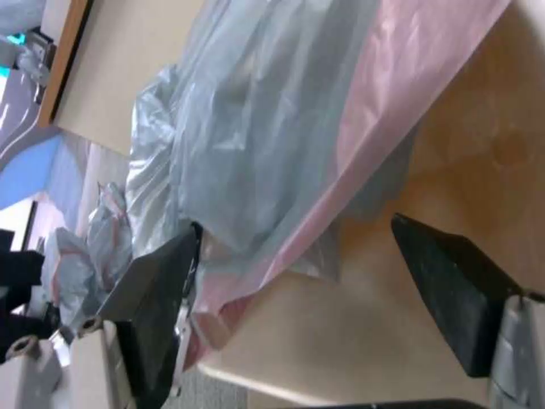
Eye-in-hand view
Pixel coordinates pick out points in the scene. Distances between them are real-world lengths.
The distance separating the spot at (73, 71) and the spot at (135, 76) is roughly 76 millimeters.
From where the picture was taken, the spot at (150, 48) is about 356 millimeters away.
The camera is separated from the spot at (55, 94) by 373 millimeters.
